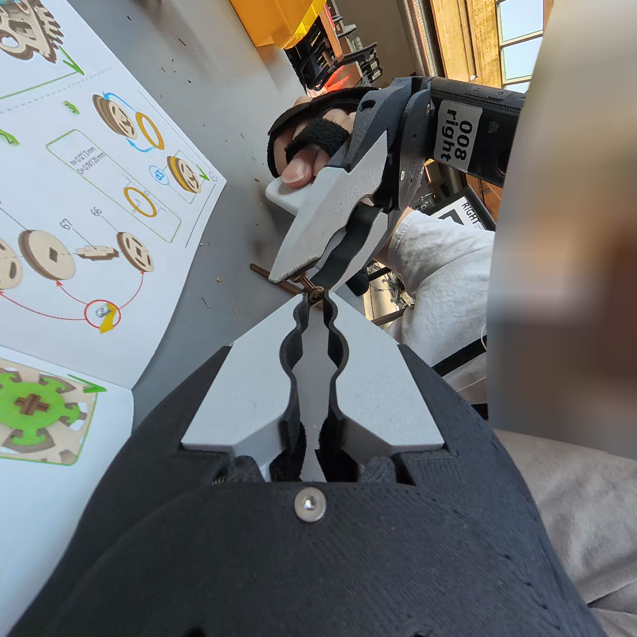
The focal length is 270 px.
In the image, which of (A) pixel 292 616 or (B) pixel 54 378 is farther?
(B) pixel 54 378

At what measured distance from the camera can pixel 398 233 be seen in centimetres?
41.5

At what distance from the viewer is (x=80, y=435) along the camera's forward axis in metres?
0.07

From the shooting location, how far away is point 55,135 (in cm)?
9.7

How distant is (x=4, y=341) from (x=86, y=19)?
0.17 m

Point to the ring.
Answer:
(315, 293)

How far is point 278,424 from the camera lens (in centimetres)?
6.9

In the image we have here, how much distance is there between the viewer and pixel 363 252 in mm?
180

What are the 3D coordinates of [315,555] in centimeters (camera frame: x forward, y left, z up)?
(4.4, 0.1, -3.9)

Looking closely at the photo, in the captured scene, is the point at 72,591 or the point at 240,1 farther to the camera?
the point at 240,1

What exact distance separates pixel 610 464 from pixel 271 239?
1.086 feet

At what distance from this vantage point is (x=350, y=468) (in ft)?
0.55

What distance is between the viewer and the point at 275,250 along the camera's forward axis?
218mm

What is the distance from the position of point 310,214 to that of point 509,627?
136mm

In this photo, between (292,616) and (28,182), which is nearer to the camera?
(292,616)

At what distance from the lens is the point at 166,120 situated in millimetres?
154

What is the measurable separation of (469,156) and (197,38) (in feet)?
0.79

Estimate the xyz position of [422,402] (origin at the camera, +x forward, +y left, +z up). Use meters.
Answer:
(0.074, -0.029, -0.023)
